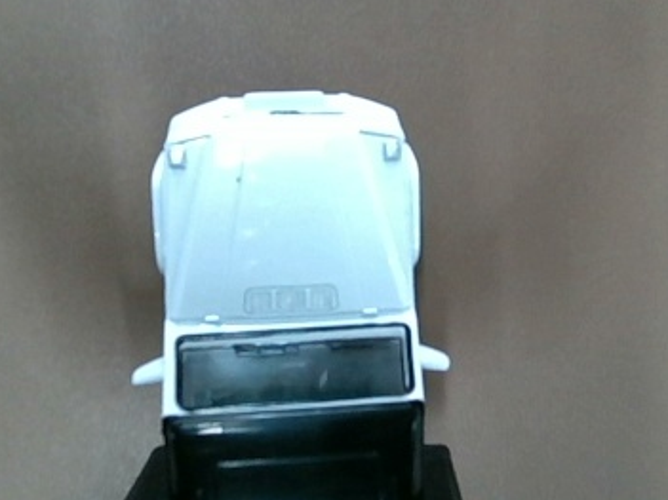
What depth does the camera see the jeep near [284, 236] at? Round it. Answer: 13 centimeters.
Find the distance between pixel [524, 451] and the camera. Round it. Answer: 18 centimeters.
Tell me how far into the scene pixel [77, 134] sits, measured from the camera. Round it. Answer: 15 centimeters.
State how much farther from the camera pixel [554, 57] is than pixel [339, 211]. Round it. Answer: 3 centimeters.
